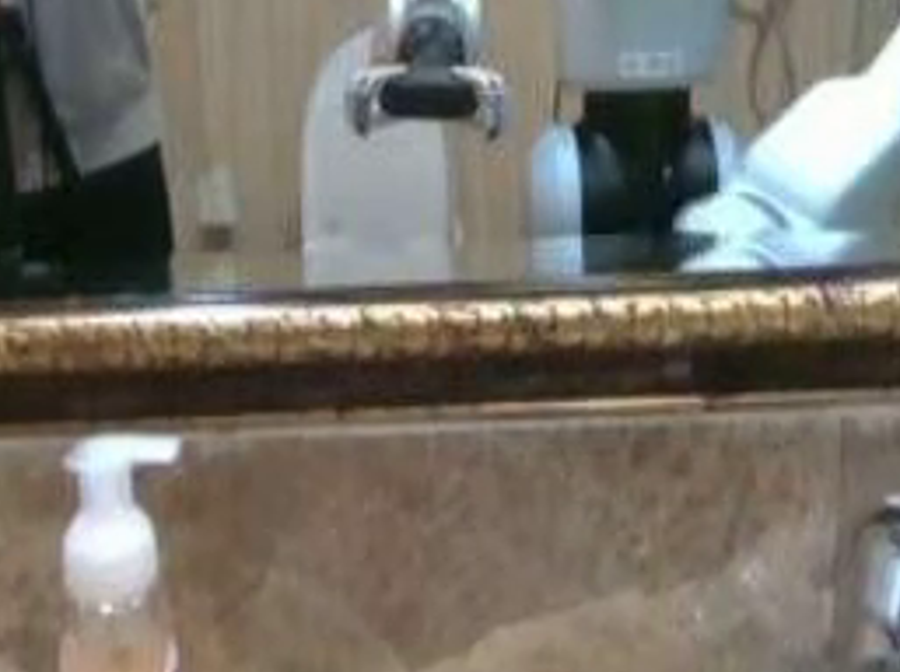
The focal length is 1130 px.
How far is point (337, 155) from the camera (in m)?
2.270
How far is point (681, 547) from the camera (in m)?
0.571
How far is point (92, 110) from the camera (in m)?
1.481
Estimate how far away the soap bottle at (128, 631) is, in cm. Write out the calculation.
Physical size ≈ 4.6 cm
Edges: (64, 634), (173, 630)
Size in pixels = √((173 − 64)² + (634 − 630)²) = 109 px
Depth = focal length × physical size / size in pixels = 1130 × 4.6 / 109 = 47.7 cm
